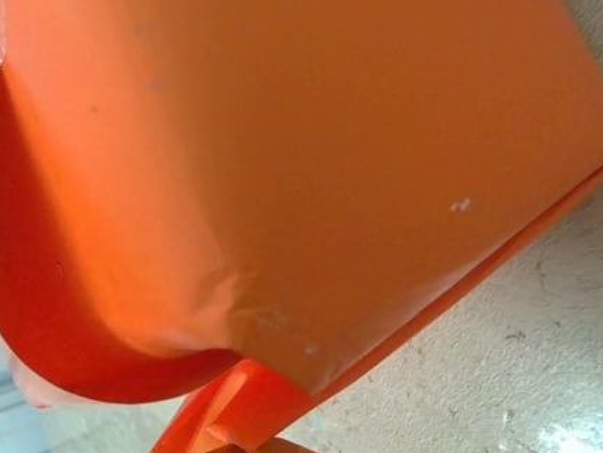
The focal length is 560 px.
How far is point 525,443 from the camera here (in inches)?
4.44

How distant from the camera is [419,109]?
0.223 ft

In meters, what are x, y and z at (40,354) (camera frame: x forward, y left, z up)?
(0.079, 0.039, -0.019)

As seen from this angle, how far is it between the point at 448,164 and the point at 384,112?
1.1cm

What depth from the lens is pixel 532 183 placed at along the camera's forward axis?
0.075 metres

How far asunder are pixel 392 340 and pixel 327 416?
10.0 centimetres

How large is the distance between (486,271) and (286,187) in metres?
0.031

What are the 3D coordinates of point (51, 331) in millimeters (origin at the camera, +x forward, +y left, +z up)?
(79, 37, -16)

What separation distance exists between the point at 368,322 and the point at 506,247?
0.023 m

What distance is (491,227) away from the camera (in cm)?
7.3

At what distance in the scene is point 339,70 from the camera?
6.3 centimetres

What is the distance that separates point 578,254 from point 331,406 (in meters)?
0.088

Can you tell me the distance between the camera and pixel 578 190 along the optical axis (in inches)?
3.15

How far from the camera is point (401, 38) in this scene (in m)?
0.067

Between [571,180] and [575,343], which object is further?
[575,343]

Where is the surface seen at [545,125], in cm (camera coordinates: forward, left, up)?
(7.6, -3.1, 1.3)

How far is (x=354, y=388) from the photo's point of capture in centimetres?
15.1

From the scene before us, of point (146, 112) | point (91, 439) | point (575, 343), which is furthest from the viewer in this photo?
point (91, 439)

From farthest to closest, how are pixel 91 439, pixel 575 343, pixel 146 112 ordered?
pixel 91 439 > pixel 575 343 > pixel 146 112

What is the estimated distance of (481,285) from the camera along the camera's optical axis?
113 mm

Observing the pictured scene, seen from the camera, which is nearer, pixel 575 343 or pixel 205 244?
pixel 205 244
